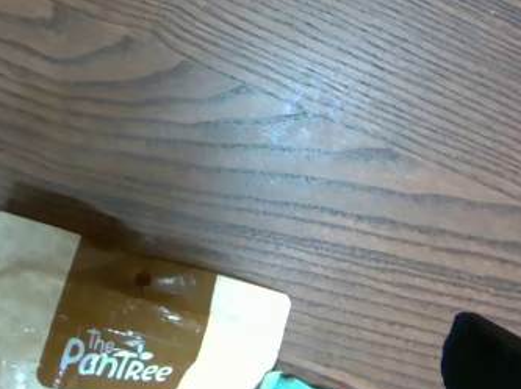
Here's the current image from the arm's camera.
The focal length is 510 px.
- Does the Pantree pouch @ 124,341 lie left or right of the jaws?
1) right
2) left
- 2)
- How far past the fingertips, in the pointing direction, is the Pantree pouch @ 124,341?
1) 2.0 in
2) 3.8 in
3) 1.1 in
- 2)
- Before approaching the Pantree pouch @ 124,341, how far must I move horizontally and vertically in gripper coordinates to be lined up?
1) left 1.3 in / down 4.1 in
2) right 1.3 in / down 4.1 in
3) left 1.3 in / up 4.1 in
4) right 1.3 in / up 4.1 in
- 1)
